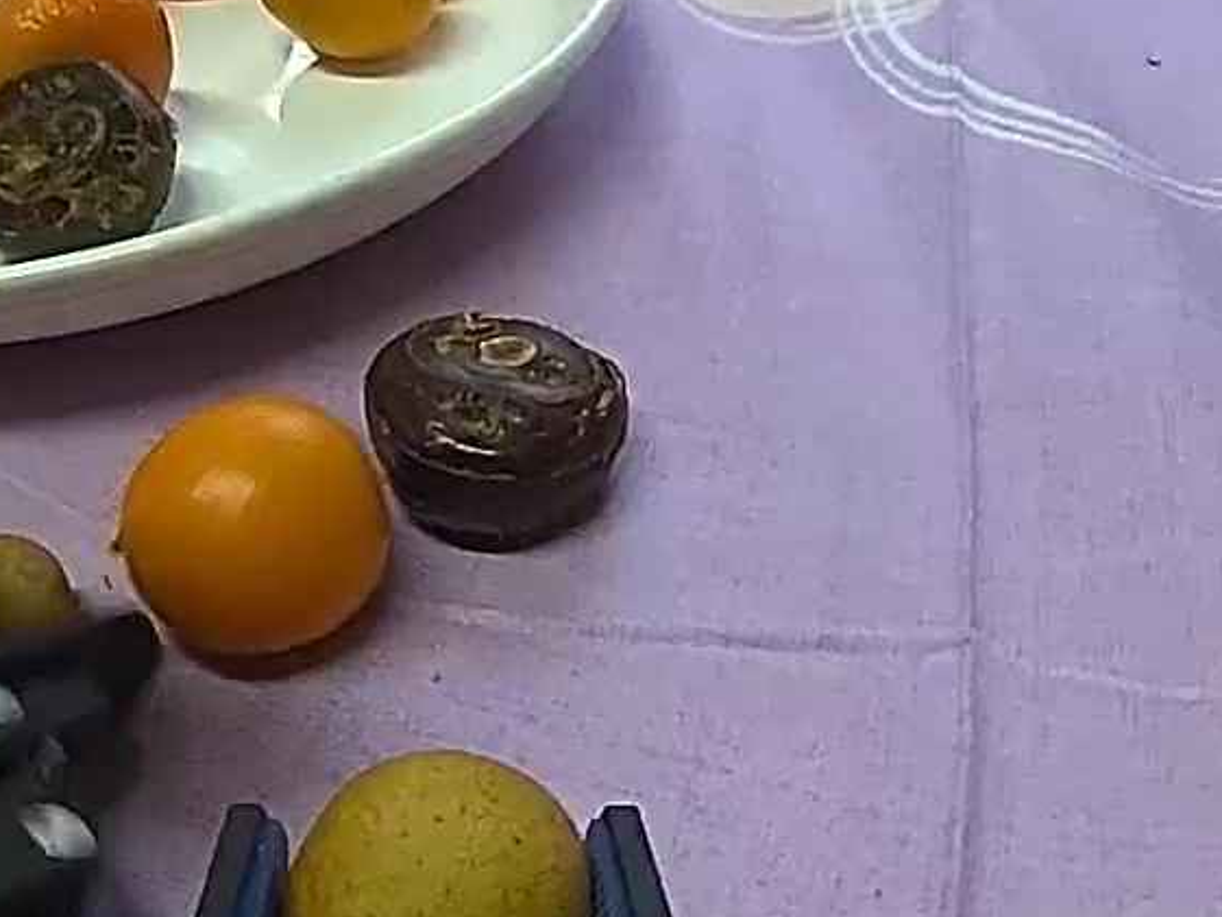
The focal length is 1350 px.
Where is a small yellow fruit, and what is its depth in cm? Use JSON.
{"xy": [434, 896], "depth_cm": 10.7}
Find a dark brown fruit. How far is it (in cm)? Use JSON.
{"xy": [495, 425], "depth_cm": 20.4}
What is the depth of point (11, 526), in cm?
22.2
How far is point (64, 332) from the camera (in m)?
0.23
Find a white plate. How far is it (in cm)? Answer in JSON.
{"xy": [266, 208], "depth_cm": 21.5}
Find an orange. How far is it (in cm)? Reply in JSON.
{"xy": [253, 532], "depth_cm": 18.2}
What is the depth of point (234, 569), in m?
0.18
